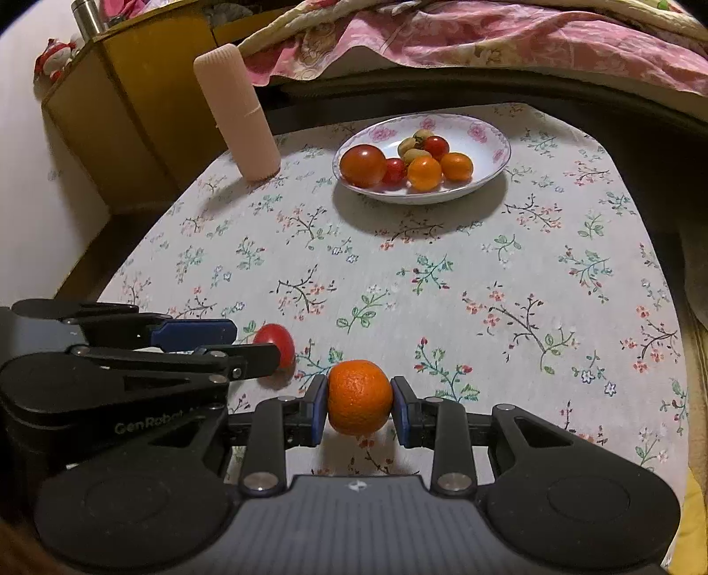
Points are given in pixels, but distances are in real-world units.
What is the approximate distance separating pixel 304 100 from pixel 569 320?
435 millimetres

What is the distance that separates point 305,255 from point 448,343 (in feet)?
0.488

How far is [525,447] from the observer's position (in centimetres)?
6.4

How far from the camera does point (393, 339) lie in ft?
0.712

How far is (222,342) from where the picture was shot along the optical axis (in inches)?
7.62

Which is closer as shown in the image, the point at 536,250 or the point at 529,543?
the point at 529,543

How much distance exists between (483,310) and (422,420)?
13.5cm

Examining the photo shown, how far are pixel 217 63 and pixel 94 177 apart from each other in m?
0.852

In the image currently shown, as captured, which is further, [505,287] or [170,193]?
[170,193]

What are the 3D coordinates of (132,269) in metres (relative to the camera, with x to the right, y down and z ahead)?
(-0.284, -0.048, 0.345)

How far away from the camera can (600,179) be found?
0.253m

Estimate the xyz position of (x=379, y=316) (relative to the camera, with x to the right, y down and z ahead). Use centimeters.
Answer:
(1.6, 0.6, 23.0)

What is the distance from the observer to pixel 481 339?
200mm

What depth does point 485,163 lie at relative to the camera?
28.9cm

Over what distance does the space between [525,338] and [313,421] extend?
0.153 meters

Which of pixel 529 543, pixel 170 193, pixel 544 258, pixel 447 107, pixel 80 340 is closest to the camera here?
pixel 529 543

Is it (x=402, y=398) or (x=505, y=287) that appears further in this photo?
(x=505, y=287)

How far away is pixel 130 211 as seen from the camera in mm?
837

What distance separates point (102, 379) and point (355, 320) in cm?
17.1

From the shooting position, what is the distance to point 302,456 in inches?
7.17

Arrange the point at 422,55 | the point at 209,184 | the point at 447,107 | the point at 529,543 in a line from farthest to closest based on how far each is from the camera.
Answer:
1. the point at 209,184
2. the point at 447,107
3. the point at 422,55
4. the point at 529,543

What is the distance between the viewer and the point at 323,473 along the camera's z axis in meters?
0.173

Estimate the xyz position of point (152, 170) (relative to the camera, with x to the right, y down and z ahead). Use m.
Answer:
(-0.512, -0.341, 0.659)
